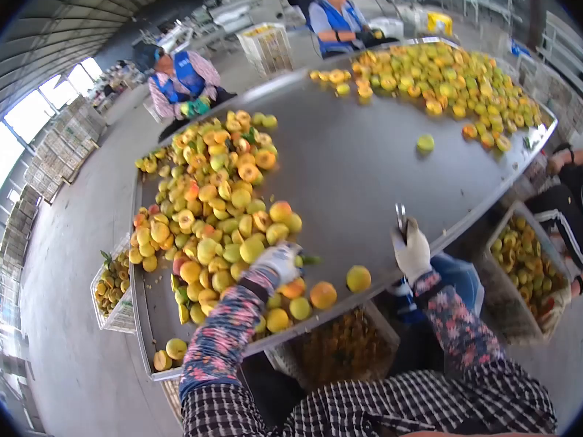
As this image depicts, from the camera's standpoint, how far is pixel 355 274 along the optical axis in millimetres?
514

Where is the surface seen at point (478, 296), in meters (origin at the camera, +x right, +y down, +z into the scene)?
(0.581, 0.239, 0.491)

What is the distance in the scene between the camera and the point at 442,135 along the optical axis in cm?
70.5

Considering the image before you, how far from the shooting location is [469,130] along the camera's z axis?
659 millimetres

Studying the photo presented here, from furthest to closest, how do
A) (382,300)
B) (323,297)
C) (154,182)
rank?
(154,182), (382,300), (323,297)

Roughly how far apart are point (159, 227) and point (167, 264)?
134mm

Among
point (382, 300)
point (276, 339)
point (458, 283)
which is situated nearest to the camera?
point (276, 339)

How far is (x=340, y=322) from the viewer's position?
0.840m

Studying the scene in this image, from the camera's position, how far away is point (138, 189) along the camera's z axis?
3.290ft

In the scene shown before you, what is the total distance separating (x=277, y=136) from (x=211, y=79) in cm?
76.8

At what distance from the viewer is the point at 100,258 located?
148.1 centimetres

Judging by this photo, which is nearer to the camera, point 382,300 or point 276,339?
point 276,339

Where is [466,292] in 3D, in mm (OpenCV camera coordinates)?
(627, 264, 600)

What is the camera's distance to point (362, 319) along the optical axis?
809 millimetres

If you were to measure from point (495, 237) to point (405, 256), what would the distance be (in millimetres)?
549

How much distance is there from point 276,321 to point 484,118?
1.150m

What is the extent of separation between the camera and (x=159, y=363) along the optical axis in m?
0.486

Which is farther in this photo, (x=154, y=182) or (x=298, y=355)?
(x=154, y=182)

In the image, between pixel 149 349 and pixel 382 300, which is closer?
pixel 149 349

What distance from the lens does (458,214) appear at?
0.531 m

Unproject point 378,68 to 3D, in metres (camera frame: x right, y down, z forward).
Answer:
(0.453, -0.790, 0.932)

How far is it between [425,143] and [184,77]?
4.551 feet

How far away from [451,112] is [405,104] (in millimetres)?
222
